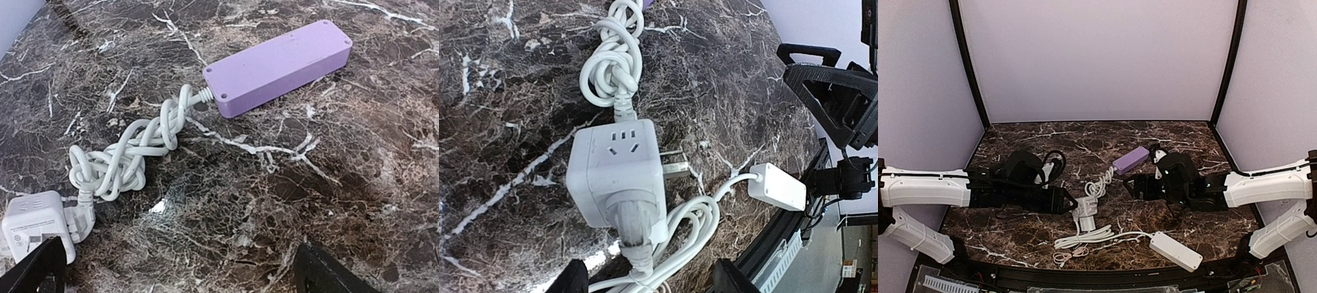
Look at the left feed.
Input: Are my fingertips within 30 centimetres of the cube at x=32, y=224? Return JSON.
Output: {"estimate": true}
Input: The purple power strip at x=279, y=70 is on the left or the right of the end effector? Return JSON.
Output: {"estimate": "right"}
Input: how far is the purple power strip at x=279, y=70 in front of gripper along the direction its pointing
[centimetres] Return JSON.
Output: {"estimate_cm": 17.0}
